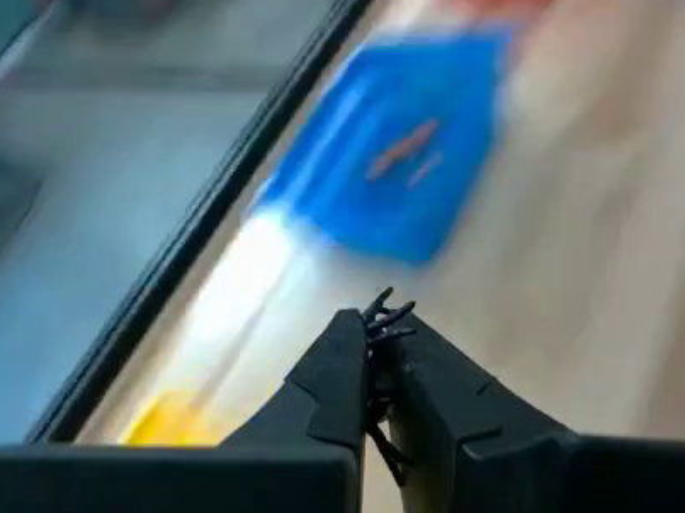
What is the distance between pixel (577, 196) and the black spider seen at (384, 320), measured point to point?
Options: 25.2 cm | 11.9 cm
25.2 cm
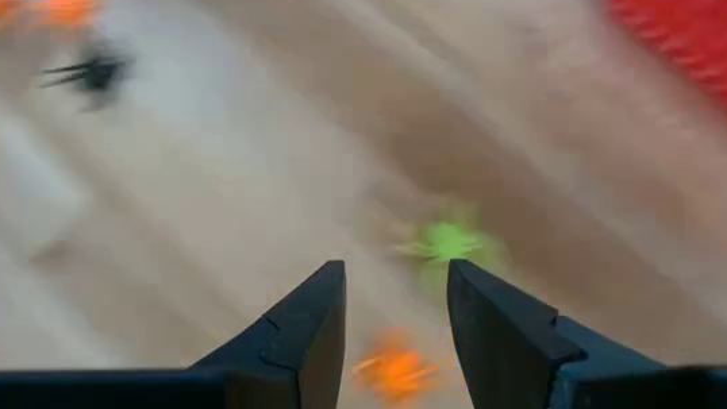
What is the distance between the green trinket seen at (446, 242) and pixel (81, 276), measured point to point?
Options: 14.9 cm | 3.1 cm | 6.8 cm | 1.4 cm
14.9 cm
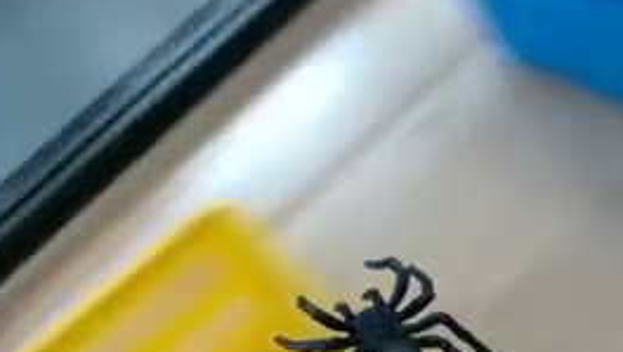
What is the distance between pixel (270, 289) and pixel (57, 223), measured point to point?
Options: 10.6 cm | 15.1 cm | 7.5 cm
15.1 cm
